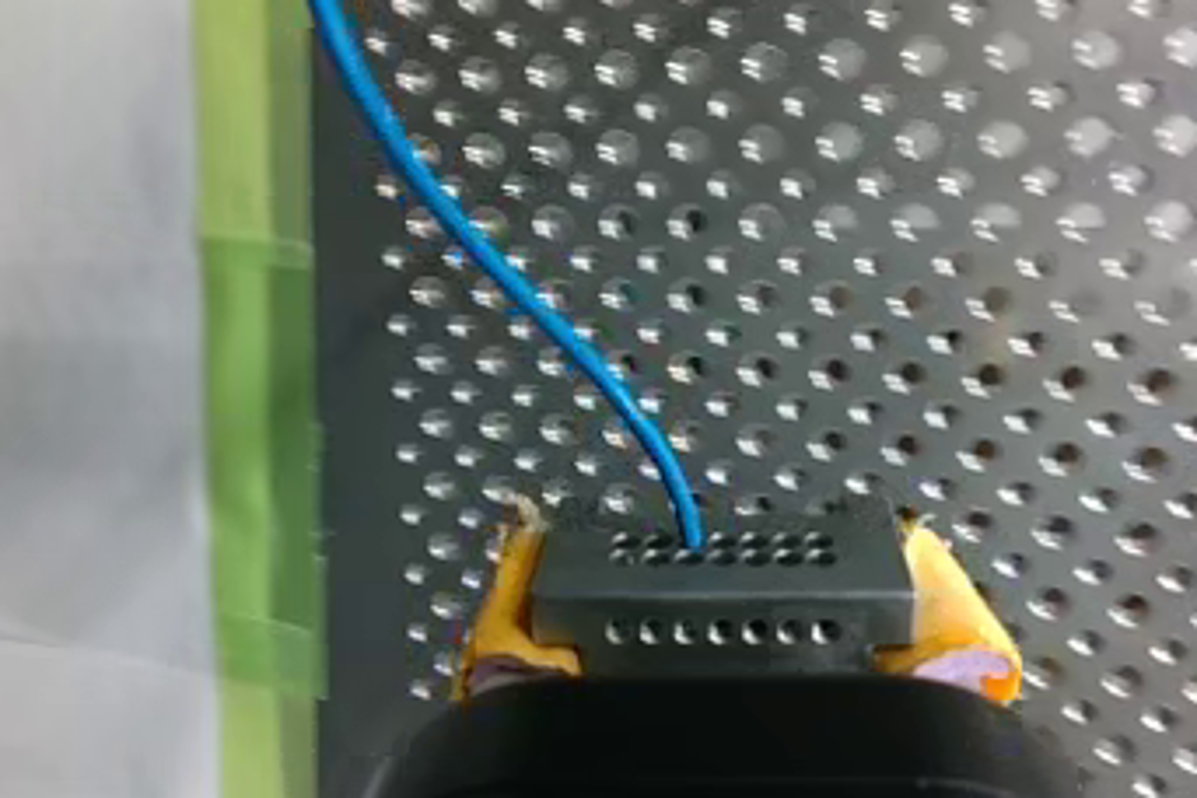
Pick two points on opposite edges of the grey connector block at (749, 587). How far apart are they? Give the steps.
Real size ~ 4.2 cm
Endpoints: (532, 593), (907, 584)
Size in pixels = sqrt((907 - 532)**2 + (593 - 584)**2) = 375 px
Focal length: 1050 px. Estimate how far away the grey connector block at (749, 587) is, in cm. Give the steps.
Distance from the camera = focal length * real size / size in pixels = 1050 * 4.2 / 375 = 11.8 cm
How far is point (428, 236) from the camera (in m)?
0.307
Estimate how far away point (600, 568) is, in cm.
12.3
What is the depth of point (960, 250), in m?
0.267
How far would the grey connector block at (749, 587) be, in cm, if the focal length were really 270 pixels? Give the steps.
Distance from the camera = focal length * real size / size in pixels = 270 * 4.2 / 375 = 3.0 cm
